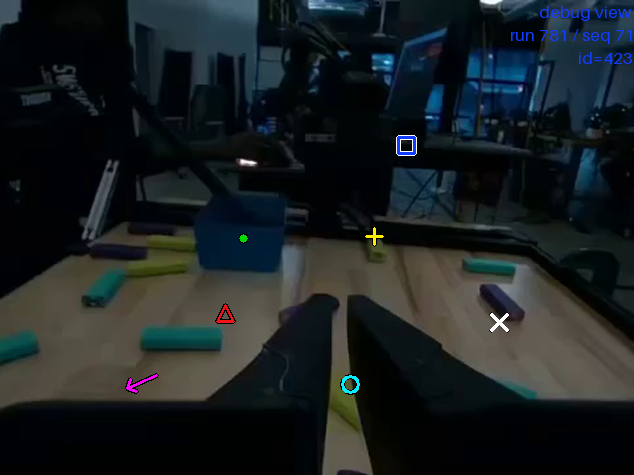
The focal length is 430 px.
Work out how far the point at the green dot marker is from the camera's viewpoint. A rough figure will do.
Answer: 575 mm, roughly.
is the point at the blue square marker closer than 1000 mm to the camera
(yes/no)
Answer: yes
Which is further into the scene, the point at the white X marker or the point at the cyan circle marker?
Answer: The point at the white X marker lies farther out.
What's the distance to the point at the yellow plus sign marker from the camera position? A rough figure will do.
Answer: Close to 757 mm.
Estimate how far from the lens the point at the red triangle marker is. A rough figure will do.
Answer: It's roughly 478 mm from the lens.
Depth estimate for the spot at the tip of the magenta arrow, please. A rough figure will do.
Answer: Close to 344 mm.
